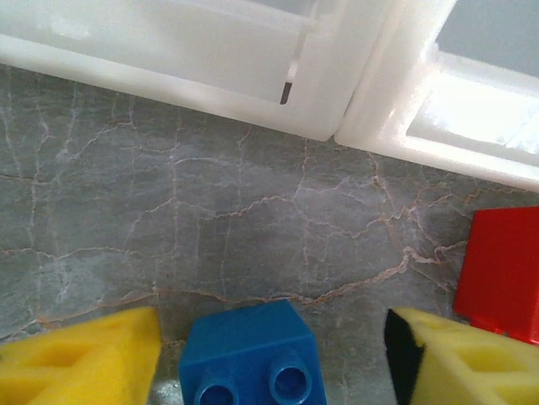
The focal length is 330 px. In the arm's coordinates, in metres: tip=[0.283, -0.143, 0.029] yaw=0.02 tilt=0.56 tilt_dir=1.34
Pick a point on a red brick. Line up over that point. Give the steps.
Red brick: pixel (501, 274)
Going straight down, the gripper lands at: (269, 326)
Gap right in the image ≈ 0.073 m
Gap up in the image ≈ 0.012 m
Image right, in the arm's axes = (cos(yaw), sin(yaw)) = (cos(0.02), sin(0.02)) = (1.000, 0.020)
Image up, in the arm's axes = (-sin(yaw), cos(yaw)) = (-0.020, 1.000)
Move = gap right × image right + gap up × image up = 0.073 × (1.000, 0.020) + 0.012 × (-0.020, 1.000) = (0.073, 0.013) m
New position = tip + move = (0.283, -0.143) + (0.073, 0.013) = (0.356, -0.130) m
Distance to move = √(0.073² + 0.013²) = 0.074 m
Lined up before the move (within 0.02 m)? 0.074 ≥ 0.02, so no
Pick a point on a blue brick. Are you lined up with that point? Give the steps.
Blue brick: pixel (253, 354)
Going straight down, the gripper lands at: (269, 326)
Gap right in the image ≈ -0.007 m
Gap up in the image ≈ -0.002 m
Image right, in the arm's axes = (cos(yaw), sin(yaw)) = (cos(0.02), sin(0.02)) = (1.000, 0.020)
Image up, in the arm's axes = (-sin(yaw), cos(yaw)) = (-0.020, 1.000)
Move = gap right × image right + gap up × image up = -0.007 × (1.000, 0.020) + (-0.002) × (-0.020, 1.000) = (-0.007, -0.002) m
New position = tip + move = (0.283, -0.143) + (-0.007, -0.002) = (0.276, -0.145) m
Distance to move = √((-0.007)² + (-0.002)²) = 0.007 m
Lined up (within 0.02 m)? 0.007 < 0.02, so yes
